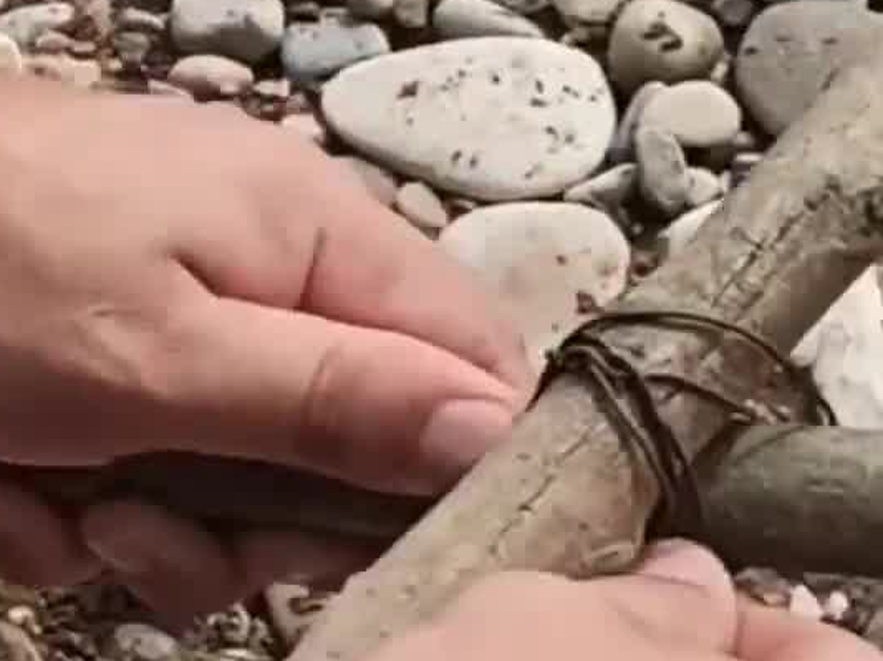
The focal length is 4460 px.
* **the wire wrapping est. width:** 4.0 centimeters
